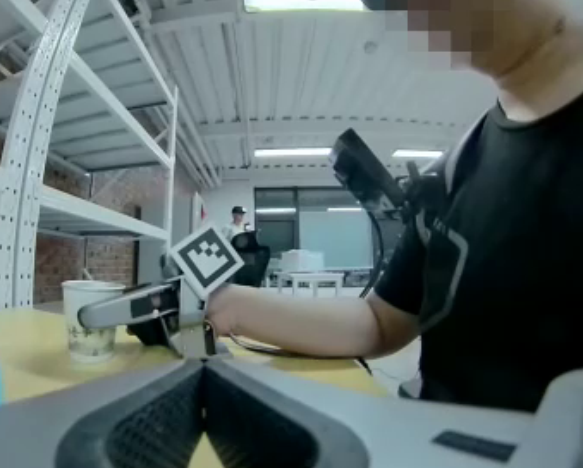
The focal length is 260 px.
Give the depth of the surface at x=422, y=138 relative to the camera. Answer in a sentence.
The estimated depth of the surface at x=422, y=138 from the camera is 3.99 meters.
Need the closer of the surface at x=325, y=21 and the surface at x=308, y=83 to the camera. Answer in a sentence.
Of the two, the surface at x=325, y=21 and the surface at x=308, y=83, the one nearest the camera is the surface at x=325, y=21.
The surface at x=81, y=240 closer than the surface at x=370, y=346?
No
Is the gap between the camera and the surface at x=74, y=348 smaller than 0.4 meters?
Yes
How much distance lies between the surface at x=325, y=21 and the surface at x=308, y=83, point to point? Answer in a sentence.
The distance from the surface at x=325, y=21 to the surface at x=308, y=83 is 0.85 meters.
distance from camera to the surface at x=85, y=126? Answer in a sentence.
The estimated depth of the surface at x=85, y=126 from the camera is 0.80 meters.
How far off is the surface at x=370, y=346 from the surface at x=422, y=138? Answer in a sentence.
In the real scene, the surface at x=422, y=138 and the surface at x=370, y=346 are separated by 4.44 meters, point to point.
